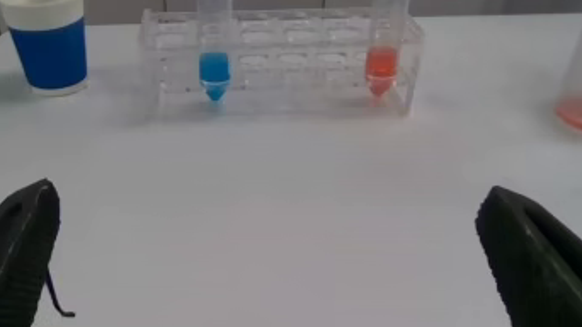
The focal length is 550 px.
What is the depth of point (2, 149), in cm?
46.4
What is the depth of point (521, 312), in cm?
9.9
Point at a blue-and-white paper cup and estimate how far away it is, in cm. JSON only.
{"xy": [39, 2], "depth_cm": 51.9}
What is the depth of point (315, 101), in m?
0.495
